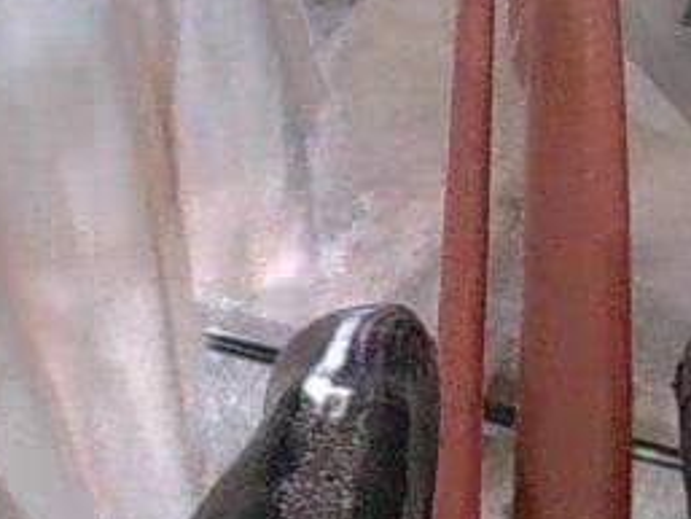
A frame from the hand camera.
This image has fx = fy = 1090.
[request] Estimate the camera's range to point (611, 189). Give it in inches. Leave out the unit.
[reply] 4.2
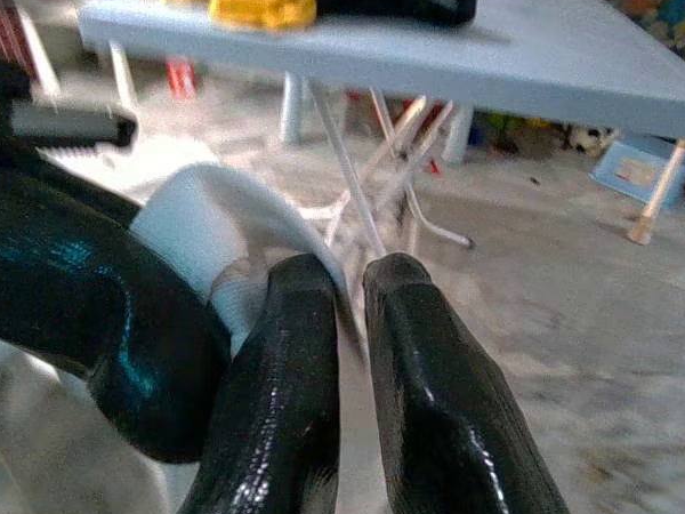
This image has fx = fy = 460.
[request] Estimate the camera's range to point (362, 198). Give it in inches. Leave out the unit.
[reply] 35.8
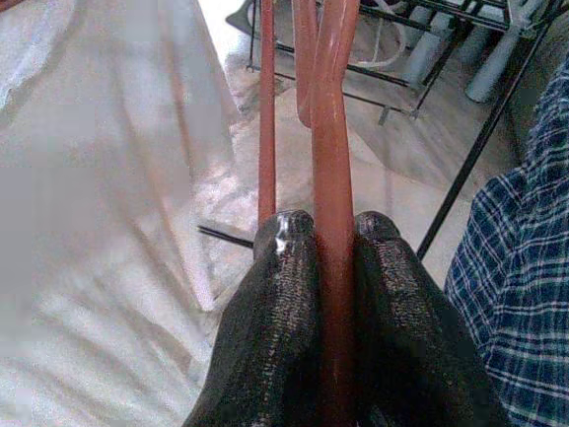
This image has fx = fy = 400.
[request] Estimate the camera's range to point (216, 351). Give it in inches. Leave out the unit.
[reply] 2.2
